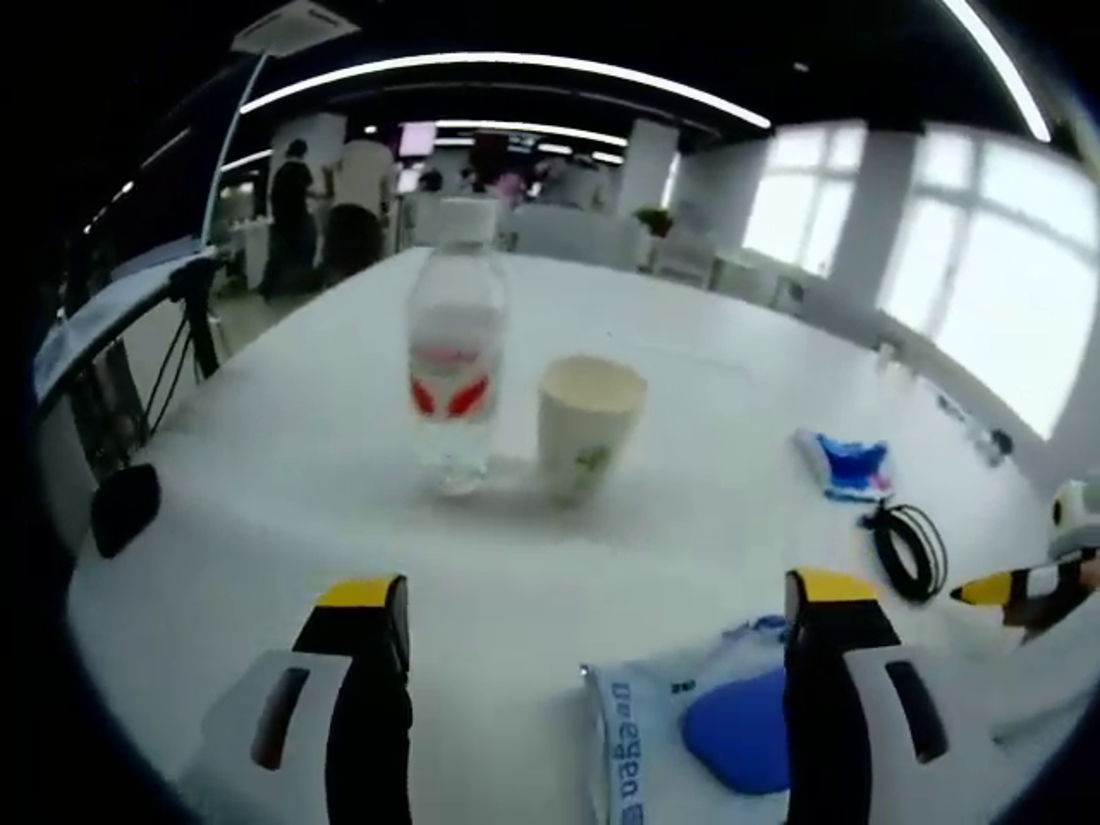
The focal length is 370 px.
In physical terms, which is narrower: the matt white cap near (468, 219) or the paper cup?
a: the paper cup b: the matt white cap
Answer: b: the matt white cap
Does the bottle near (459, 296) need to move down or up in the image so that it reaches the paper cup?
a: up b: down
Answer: b: down
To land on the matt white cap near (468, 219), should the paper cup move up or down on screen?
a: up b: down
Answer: a: up
